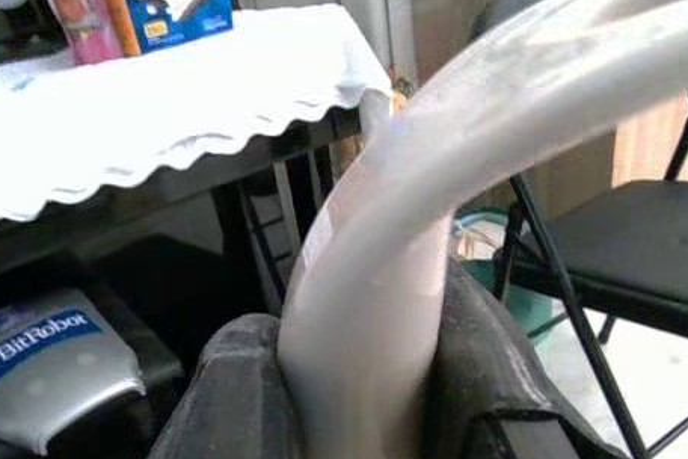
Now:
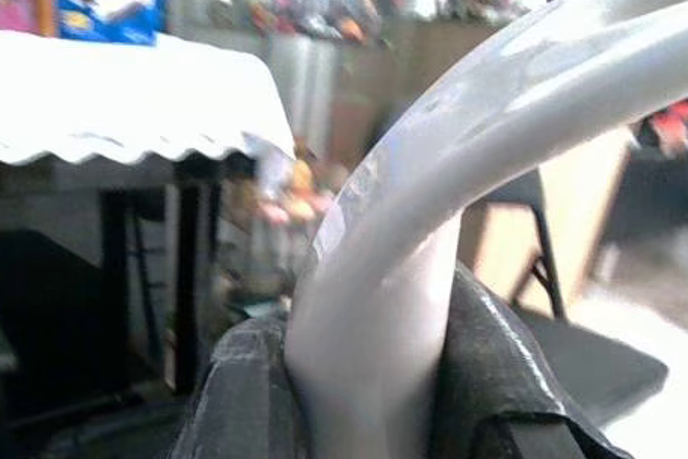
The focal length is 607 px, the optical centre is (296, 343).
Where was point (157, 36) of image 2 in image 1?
[233, 17]
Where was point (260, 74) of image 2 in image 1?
[341, 22]
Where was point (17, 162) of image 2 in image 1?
[136, 184]
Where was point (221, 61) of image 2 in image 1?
[298, 20]
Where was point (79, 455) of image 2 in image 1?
hidden
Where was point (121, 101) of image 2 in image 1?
[214, 95]
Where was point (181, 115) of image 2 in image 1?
[273, 89]
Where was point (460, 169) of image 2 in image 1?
on the gripper
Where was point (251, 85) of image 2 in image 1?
[333, 35]
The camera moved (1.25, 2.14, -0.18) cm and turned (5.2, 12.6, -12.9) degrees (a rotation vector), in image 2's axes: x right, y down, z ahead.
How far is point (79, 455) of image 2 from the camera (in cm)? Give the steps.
Match in image 1: hidden, so can't triangulate
Estimated depth ~ 84.8 cm
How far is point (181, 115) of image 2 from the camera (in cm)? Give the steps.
Match in image 1: (273, 89)
Lens distortion: small
Corrected for the turn = (273, 89) rotated by (-5.2, -12.6, 12.9) degrees = (192, 133)
Shift in y = 133 - 115 = 18 px
Pixels from centre = 133 - 343 = -210 px
Depth = (focal length * move down - pixels from centre * move ahead) / shift = (607 * 2.14 - (-210) * (-0.18)) / 18 = (1298.98 - 37.8) / 18 = 1261.18 / 18 = 70.1 cm
